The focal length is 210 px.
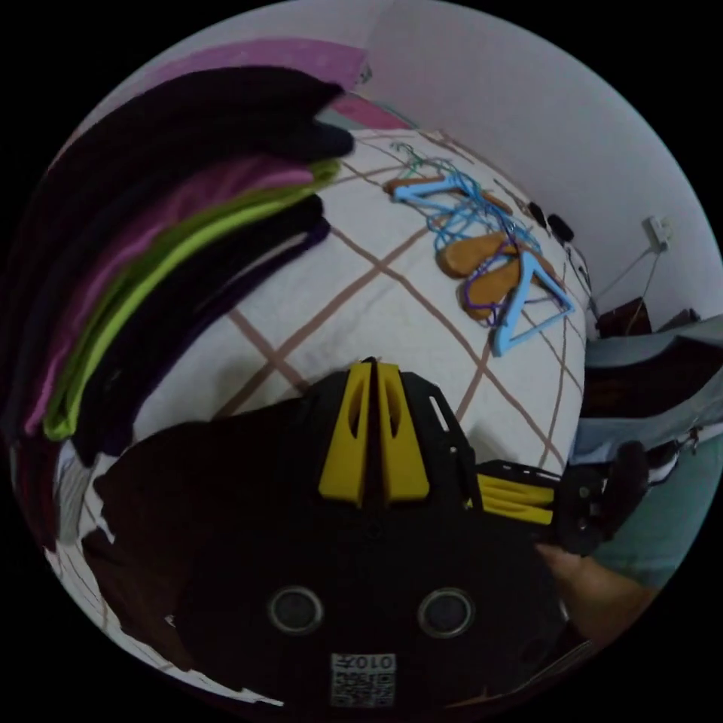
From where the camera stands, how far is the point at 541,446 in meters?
0.32

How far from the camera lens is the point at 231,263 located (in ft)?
0.54

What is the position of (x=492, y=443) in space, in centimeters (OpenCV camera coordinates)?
(20.4, 11.9, 29.2)

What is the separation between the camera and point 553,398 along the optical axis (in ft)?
1.17

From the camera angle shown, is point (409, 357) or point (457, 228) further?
point (457, 228)

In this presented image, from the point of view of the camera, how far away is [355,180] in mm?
384

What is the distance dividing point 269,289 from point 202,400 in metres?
0.17

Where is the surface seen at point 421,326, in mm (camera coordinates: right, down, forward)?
(84, -64, 309)

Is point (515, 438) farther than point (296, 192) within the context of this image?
Yes

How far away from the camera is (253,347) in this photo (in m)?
0.25

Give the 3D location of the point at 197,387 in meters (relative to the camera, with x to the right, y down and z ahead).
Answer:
(-0.211, 0.023, 0.218)

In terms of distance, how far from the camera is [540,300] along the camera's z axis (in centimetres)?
43.0

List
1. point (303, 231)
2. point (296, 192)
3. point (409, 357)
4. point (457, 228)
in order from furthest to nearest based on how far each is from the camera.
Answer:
point (457, 228)
point (409, 357)
point (303, 231)
point (296, 192)

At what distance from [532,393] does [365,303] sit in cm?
36.2

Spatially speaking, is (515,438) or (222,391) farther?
(515,438)

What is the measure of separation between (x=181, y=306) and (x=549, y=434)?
61.4 centimetres

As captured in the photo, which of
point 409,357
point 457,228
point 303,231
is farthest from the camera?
point 457,228

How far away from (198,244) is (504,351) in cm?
44.0

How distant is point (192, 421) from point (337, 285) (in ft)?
0.89

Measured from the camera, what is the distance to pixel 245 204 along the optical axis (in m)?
0.13

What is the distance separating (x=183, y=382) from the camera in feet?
0.70

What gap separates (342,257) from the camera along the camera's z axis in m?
0.31

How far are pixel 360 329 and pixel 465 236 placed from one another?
1.206ft
